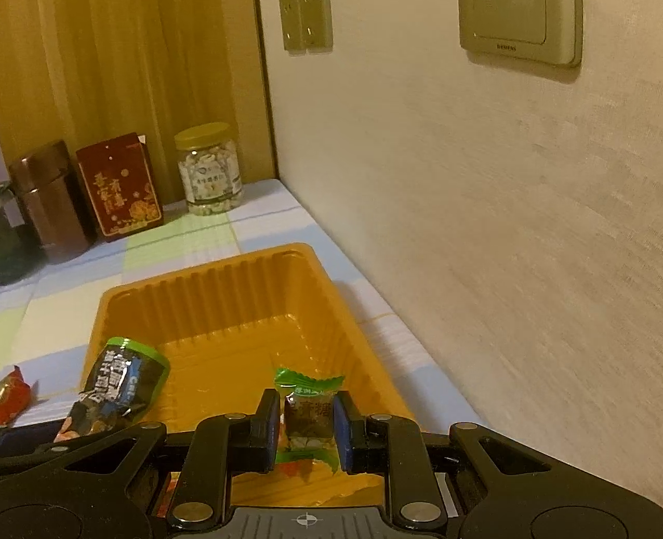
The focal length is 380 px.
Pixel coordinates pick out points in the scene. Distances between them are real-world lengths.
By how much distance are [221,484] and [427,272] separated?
0.279 m

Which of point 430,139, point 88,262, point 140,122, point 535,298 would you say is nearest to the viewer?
point 535,298

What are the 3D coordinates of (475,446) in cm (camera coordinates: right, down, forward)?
(3.3, 3.8, 7.6)

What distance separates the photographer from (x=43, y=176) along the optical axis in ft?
1.575

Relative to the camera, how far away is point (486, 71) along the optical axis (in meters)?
0.193

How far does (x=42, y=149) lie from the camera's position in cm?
47.0

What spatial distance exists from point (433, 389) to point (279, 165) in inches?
21.41

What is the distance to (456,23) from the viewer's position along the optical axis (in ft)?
0.650

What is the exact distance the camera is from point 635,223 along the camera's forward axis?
132 mm

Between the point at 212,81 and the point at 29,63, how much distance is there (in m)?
0.343

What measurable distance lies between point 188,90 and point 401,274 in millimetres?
503

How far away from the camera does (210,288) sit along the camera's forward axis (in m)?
0.364

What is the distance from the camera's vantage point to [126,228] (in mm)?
580

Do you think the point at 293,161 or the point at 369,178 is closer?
the point at 369,178

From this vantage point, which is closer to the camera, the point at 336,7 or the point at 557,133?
the point at 557,133

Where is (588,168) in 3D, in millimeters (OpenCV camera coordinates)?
(121, -50, 150)

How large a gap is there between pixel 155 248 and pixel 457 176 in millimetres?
459

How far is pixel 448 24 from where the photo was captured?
204mm

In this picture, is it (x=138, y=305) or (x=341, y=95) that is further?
(x=341, y=95)

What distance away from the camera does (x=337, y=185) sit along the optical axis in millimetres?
472

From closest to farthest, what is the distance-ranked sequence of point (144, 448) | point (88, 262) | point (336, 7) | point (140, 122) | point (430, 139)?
point (144, 448)
point (430, 139)
point (336, 7)
point (88, 262)
point (140, 122)

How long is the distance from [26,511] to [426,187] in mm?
299

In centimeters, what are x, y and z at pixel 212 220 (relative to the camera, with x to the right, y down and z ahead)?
(-18.9, -8.1, 60.4)
